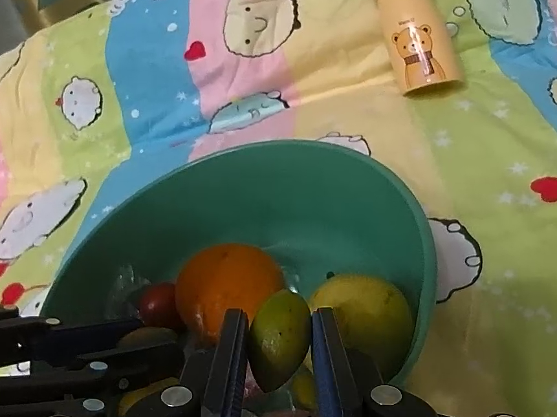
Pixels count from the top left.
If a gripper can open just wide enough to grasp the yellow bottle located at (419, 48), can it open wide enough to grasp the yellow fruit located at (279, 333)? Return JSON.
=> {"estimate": "yes"}
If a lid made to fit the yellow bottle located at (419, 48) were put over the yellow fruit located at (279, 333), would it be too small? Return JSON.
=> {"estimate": "no"}
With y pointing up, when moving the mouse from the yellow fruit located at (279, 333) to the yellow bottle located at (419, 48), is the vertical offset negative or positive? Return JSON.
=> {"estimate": "positive"}
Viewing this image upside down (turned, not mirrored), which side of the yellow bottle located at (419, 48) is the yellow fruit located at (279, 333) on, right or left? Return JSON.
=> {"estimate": "right"}
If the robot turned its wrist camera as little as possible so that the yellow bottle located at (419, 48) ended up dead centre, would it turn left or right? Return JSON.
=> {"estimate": "right"}
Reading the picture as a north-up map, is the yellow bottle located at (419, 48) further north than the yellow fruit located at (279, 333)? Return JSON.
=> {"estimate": "yes"}
